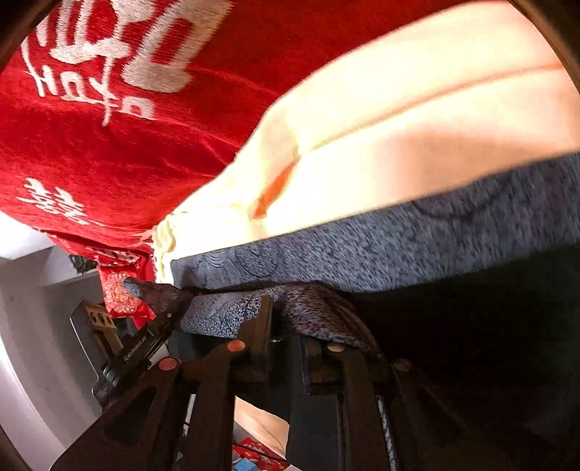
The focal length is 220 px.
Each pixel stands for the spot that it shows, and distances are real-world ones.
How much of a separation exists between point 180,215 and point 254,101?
0.230 metres

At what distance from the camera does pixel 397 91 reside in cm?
7.2

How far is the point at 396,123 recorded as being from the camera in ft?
0.258

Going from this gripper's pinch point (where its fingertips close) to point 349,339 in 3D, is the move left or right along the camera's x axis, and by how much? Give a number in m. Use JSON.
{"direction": "right", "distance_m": 0.025}

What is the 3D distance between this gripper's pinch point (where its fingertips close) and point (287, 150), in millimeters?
98

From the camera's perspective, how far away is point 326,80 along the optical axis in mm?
91

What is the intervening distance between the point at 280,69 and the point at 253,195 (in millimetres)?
98

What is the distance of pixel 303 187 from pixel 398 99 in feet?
0.247

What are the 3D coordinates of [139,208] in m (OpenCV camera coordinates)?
(-0.222, -0.058, 0.283)

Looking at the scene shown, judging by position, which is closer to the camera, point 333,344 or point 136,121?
point 333,344

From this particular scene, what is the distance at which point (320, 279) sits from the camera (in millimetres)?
141

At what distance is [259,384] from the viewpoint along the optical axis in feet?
0.219

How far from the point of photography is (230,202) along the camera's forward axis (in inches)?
8.05

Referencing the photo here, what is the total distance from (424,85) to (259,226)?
0.154 metres

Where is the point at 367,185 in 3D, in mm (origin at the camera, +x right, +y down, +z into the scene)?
(39, -29, 100)

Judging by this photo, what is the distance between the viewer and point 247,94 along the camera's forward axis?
11.8 cm

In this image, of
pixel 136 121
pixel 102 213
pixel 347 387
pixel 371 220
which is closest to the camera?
pixel 347 387

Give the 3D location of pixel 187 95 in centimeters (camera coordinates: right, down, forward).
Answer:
(-6.2, -9.5, 10.7)

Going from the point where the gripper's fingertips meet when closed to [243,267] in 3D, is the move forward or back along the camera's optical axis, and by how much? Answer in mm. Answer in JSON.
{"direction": "forward", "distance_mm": 70}

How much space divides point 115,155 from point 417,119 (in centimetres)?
25.3

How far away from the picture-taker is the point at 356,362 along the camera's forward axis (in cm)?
6.9

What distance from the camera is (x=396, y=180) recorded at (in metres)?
0.088

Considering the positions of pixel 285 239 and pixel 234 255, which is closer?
pixel 285 239

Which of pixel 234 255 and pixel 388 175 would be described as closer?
pixel 388 175

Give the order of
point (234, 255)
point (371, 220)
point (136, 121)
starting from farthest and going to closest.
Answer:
point (234, 255)
point (136, 121)
point (371, 220)

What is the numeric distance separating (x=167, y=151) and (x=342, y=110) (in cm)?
16.6

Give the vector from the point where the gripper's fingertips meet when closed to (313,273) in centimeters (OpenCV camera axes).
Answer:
(1.7, -1.9, 1.5)
